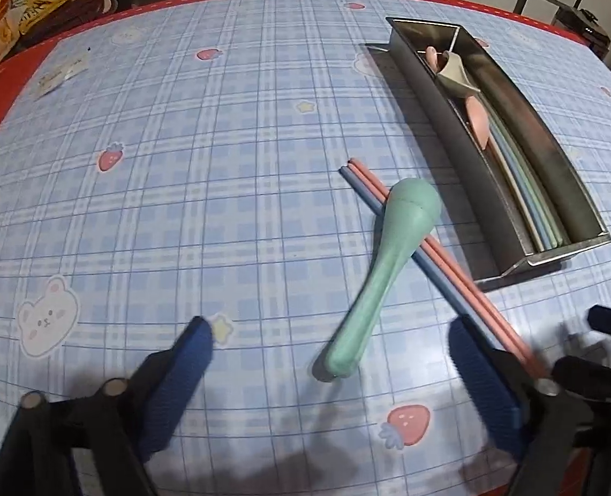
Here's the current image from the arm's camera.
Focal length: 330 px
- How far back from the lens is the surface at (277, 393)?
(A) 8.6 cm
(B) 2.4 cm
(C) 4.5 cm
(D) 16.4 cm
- D
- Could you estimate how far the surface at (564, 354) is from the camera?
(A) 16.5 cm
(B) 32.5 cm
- A
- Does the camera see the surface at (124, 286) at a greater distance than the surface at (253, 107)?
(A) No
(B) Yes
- A
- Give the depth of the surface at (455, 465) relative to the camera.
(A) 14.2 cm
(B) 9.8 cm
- A
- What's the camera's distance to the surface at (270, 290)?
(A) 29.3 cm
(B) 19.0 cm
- B
